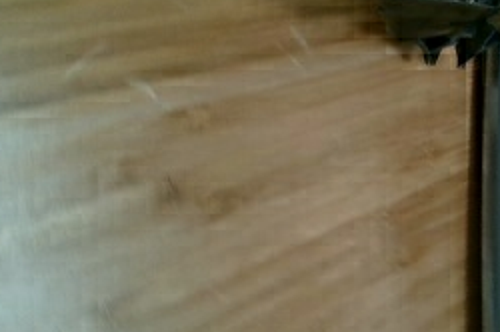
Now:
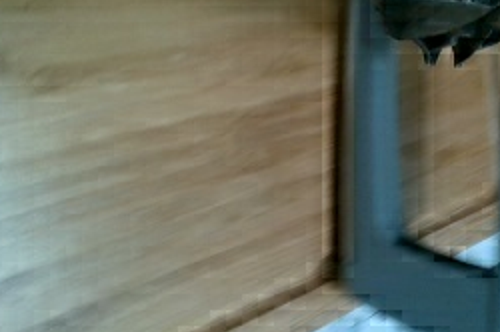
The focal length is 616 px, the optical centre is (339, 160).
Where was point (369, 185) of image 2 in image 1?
out of view
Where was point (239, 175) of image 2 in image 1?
[385, 276]
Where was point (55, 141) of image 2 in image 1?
[226, 266]
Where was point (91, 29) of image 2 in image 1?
[257, 143]
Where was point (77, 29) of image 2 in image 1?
[245, 145]
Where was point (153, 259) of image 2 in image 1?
out of view
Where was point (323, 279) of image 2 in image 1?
out of view
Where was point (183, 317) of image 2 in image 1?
out of view
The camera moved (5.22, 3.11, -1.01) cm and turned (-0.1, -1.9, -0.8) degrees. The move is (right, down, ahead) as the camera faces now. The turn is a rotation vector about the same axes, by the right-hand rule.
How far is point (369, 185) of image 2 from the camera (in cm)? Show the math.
In image 1: out of view, so can't triangulate
Estimated depth ≈ 21.0 cm
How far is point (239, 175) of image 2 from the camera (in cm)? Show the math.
In image 1: (385, 276)
Lens distortion: small
Corrected for the turn = (385, 276) rotated by (0.1, 1.9, 0.8) degrees = (404, 276)
Disparity in x = 404 - 239 = 165 px
Pixels from centre = 404 - 339 = 65 px
Depth = (focal length × move right - pixels from centre × move ahead) / disparity = (616 × 5.22 - 65 × (-1.01)) / 165 = (3215.52 - (-65.65)) / 165 = 3281.17 / 165 = 19.9 cm
